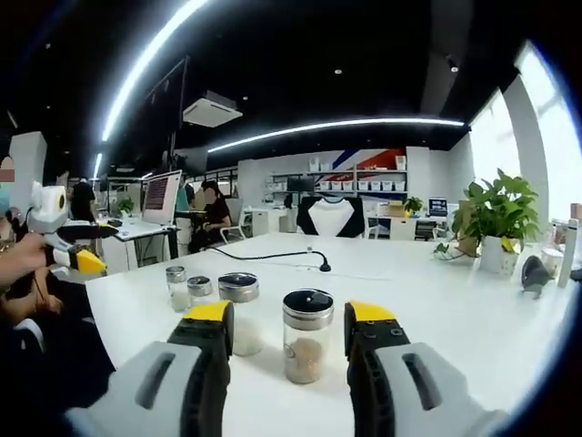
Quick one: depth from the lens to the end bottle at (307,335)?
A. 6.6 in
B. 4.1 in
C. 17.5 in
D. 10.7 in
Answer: A.
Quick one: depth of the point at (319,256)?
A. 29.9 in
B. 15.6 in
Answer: A.
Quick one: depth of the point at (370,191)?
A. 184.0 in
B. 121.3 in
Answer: A.
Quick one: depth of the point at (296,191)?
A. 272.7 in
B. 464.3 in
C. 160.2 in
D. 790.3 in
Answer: C.
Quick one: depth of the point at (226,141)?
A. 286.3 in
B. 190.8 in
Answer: B.
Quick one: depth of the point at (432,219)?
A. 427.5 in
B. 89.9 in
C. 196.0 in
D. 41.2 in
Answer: B.
